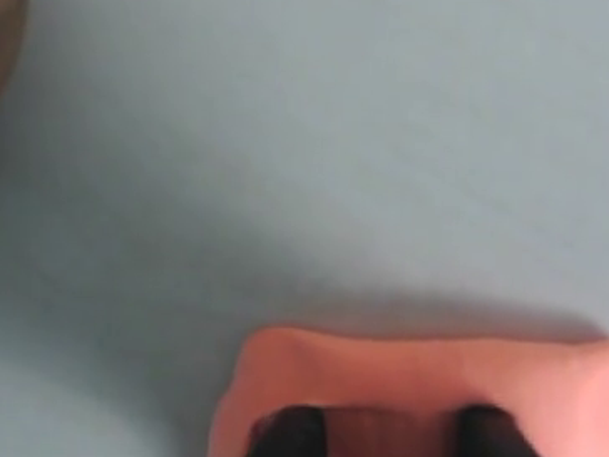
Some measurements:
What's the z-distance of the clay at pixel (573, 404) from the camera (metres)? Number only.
0.112

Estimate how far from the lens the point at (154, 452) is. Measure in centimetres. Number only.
14.7

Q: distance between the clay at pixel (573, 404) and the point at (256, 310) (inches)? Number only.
2.1

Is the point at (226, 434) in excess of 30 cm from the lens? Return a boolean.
False

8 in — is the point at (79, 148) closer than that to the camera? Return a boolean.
True

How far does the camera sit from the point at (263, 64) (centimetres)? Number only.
13.0

